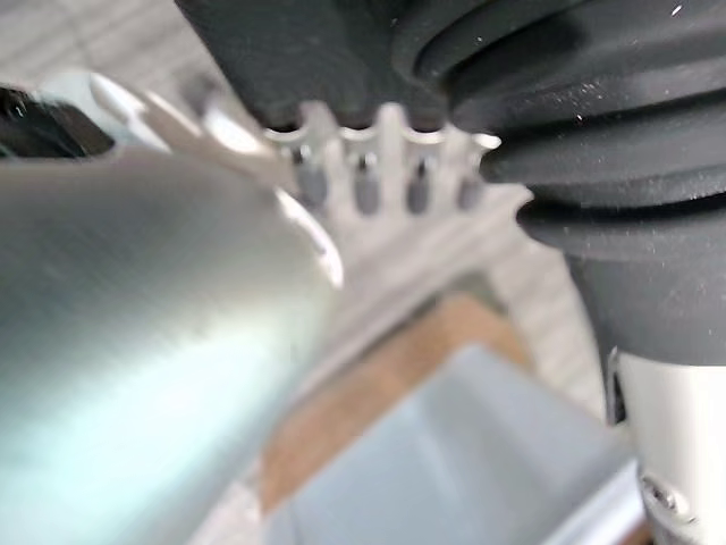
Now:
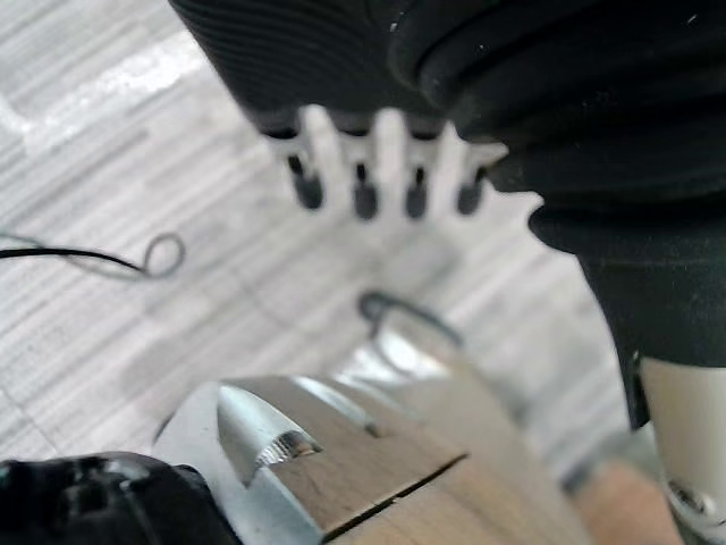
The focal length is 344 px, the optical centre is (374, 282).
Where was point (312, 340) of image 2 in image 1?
hidden
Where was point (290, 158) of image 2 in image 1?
on the gripper
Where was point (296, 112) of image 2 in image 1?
on the gripper
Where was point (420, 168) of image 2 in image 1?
on the gripper
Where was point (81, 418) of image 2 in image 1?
out of view
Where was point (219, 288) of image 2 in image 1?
hidden
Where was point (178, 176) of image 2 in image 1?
out of view
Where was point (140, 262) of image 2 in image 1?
out of view
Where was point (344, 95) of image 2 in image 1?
on the gripper
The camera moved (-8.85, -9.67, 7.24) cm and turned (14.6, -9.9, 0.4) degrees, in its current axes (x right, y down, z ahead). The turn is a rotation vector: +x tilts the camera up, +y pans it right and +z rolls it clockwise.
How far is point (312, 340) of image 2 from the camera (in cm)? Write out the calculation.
In image 1: hidden, so can't triangulate
Depth: about 52.1 cm
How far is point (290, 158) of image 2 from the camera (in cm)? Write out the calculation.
In image 1: it moves with the camera, so can't triangulate
Depth: about 13.5 cm
